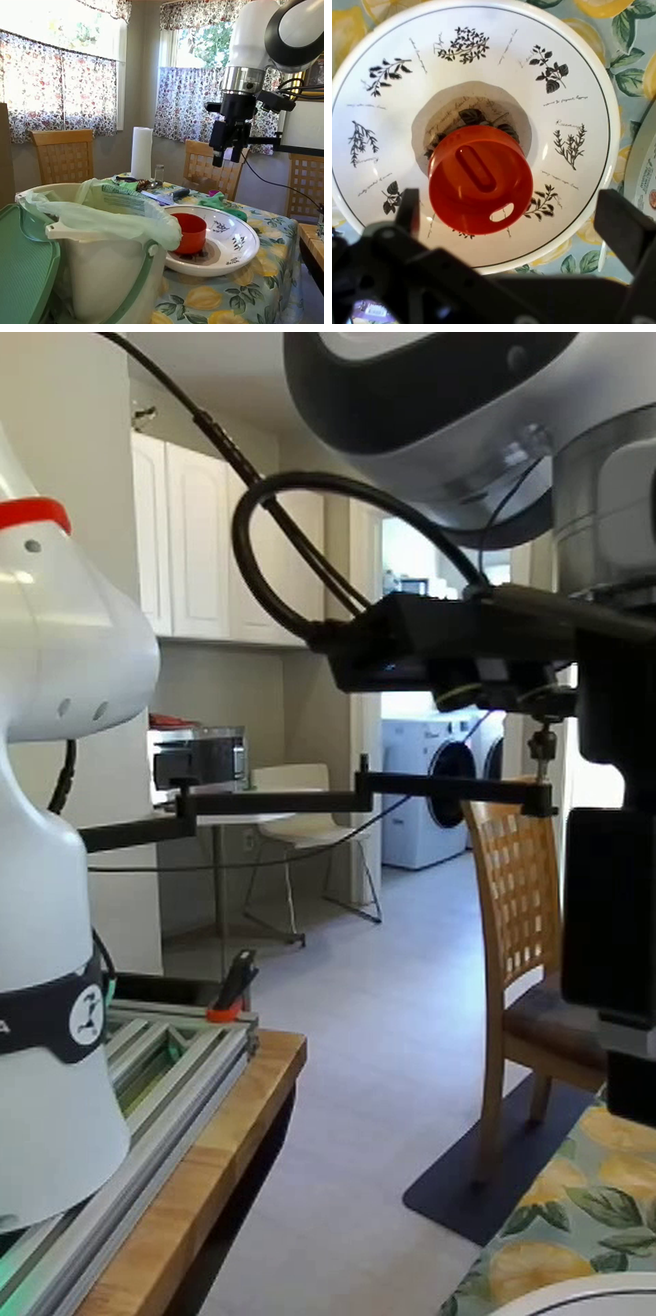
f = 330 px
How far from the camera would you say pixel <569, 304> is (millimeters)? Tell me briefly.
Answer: The z-distance from the camera to pixel <569, 304> is 89mm.
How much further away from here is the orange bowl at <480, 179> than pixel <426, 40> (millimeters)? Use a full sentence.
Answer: The camera's distance to the orange bowl at <480, 179> is greater than its distance to pixel <426, 40> by 83mm.
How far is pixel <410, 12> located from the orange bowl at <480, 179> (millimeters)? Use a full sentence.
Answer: The real-world distance between pixel <410, 12> and the orange bowl at <480, 179> is approximately 217mm.
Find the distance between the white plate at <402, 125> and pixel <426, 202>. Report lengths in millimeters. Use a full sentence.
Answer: The real-world distance between the white plate at <402, 125> and pixel <426, 202> is approximately 111mm.
